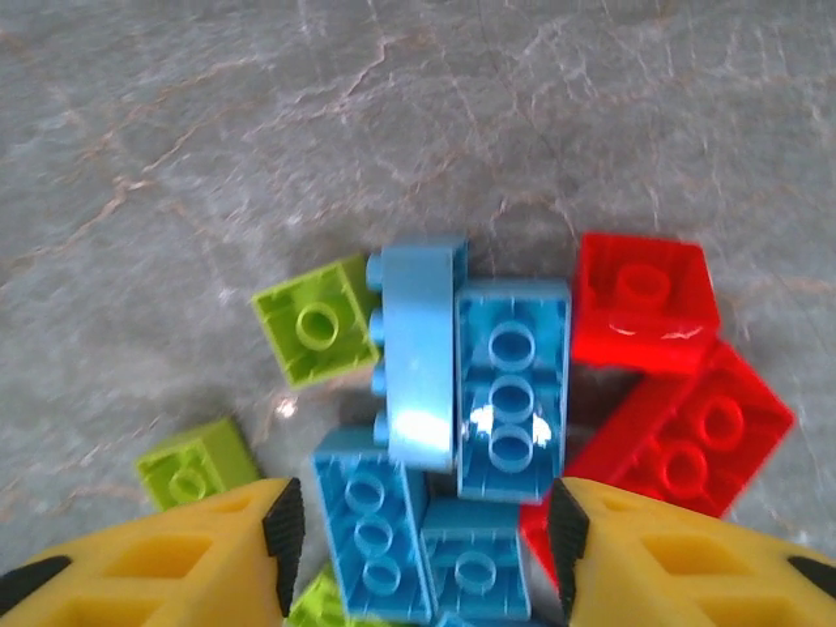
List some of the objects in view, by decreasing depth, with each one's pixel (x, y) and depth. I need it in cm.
- green toy brick: [192, 465]; 18.3 cm
- blue toy brick: [472, 550]; 16.6 cm
- blue toy brick: [374, 507]; 16.5 cm
- red toy brick: [533, 517]; 15.8 cm
- green toy brick: [315, 323]; 15.7 cm
- blue toy brick: [512, 337]; 14.5 cm
- red toy brick: [692, 443]; 13.5 cm
- blue toy brick: [418, 284]; 13.4 cm
- red toy brick: [647, 305]; 12.6 cm

